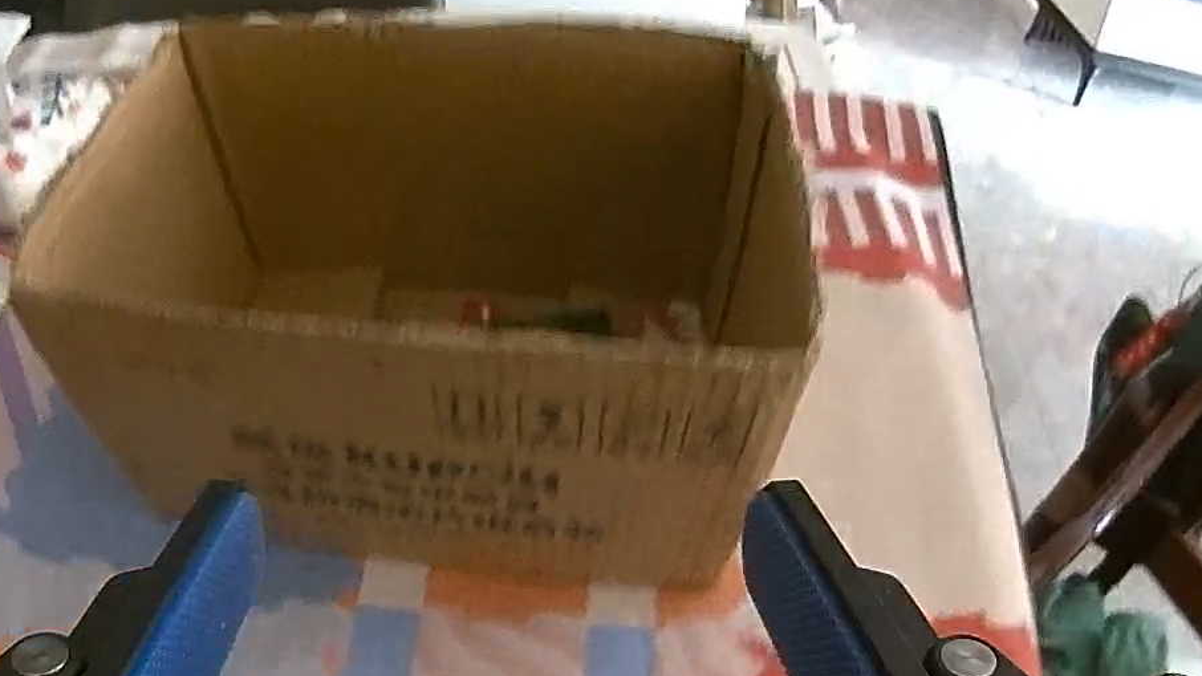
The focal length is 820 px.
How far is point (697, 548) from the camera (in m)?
0.25
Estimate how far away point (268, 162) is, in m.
0.35
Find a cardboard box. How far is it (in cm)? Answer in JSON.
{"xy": [243, 279], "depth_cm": 38.4}
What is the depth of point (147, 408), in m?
0.24
